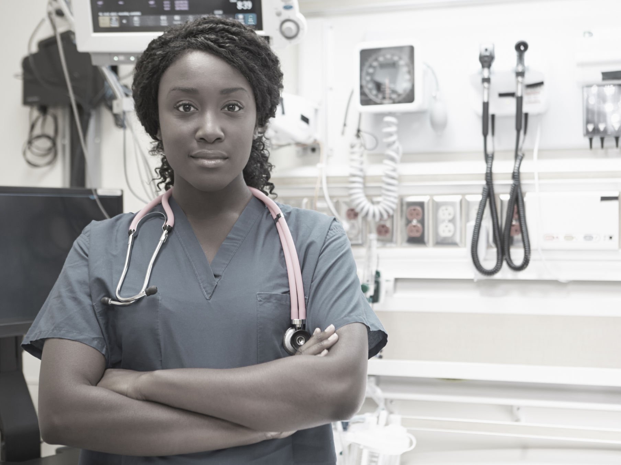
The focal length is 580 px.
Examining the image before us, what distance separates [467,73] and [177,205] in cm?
117

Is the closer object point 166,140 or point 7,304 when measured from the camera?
point 166,140

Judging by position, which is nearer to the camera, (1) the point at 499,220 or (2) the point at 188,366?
(2) the point at 188,366

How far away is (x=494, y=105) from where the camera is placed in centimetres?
174

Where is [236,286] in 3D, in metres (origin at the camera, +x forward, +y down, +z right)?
(0.95, 0.09, -0.12)

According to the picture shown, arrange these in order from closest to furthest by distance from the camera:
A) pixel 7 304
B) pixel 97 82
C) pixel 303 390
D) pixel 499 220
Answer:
pixel 303 390
pixel 7 304
pixel 499 220
pixel 97 82

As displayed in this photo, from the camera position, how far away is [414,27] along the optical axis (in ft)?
6.18

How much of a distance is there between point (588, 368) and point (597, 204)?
0.48 meters

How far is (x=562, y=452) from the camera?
5.54 ft

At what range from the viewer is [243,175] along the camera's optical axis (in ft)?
3.70

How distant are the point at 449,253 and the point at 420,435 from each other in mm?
572

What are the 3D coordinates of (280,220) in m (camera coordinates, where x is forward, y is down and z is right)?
(1.02, -0.02, -0.05)

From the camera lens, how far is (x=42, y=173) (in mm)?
2212

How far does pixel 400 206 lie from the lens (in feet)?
6.08

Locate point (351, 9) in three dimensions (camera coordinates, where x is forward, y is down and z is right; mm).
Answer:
(1913, -740, 136)

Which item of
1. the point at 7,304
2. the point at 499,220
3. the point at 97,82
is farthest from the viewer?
the point at 97,82

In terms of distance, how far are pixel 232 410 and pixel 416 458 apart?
3.69ft

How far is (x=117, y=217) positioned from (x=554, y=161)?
1.31m

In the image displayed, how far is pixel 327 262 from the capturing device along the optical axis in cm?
99

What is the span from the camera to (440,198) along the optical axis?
182 centimetres

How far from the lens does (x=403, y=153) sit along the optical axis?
1.90 metres

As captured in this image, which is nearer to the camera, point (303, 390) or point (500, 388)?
point (303, 390)

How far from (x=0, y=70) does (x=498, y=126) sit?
1.87 meters
